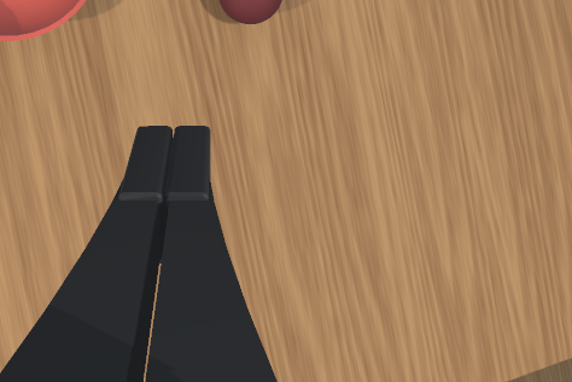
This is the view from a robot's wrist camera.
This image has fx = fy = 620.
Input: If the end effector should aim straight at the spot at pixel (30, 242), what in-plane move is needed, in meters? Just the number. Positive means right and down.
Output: (-0.106, 0.168)
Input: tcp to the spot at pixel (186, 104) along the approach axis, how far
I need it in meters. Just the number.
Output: 0.256
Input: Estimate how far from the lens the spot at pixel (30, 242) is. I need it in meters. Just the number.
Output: 0.387
